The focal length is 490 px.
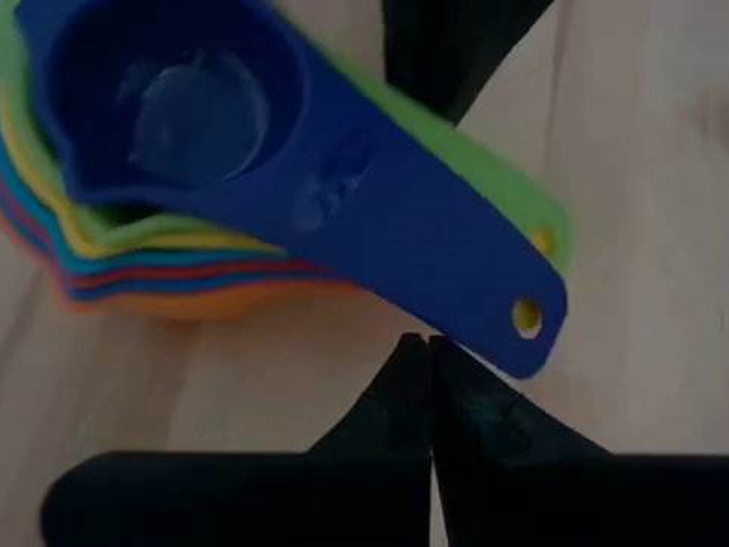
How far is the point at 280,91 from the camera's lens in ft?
0.313

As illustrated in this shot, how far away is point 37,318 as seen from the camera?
0.155 m

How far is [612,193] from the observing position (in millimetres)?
202

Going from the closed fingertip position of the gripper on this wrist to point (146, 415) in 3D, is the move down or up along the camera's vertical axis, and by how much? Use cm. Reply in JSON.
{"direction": "down", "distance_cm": 2.3}

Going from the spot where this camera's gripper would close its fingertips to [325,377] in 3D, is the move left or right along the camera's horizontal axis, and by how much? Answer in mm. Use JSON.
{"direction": "left", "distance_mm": 29}

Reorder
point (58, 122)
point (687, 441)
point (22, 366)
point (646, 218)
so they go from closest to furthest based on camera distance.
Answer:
point (58, 122)
point (22, 366)
point (687, 441)
point (646, 218)

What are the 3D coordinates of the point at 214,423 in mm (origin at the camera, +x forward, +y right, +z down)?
(155, -46, 47)

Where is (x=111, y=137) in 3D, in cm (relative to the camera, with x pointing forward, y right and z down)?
(9.5, -4.7, -2.6)

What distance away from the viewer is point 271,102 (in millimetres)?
97

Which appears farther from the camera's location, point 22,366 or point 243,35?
point 22,366

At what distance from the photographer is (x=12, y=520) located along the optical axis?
0.140 meters

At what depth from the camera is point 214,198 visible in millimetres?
87

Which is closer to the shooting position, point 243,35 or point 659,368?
point 243,35

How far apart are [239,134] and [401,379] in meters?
0.056

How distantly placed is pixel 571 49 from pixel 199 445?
0.222 metres

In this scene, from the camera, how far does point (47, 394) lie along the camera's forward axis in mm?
150

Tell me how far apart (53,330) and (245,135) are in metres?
0.102

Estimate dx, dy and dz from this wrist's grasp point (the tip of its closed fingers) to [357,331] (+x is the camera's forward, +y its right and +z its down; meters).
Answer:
(0.061, -0.018, 0.000)

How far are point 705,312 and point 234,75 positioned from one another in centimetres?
20.0

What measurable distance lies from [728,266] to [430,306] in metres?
0.178

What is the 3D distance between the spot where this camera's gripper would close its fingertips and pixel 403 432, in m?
0.046

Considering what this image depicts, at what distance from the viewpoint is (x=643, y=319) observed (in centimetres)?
18.9

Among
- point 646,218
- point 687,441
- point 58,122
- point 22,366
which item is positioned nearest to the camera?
point 58,122

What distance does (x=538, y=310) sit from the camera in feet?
0.370

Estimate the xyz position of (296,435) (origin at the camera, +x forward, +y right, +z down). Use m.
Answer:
(0.158, -0.021, 0.052)

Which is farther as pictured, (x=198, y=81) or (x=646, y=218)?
(x=646, y=218)

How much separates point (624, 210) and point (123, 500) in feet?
0.696
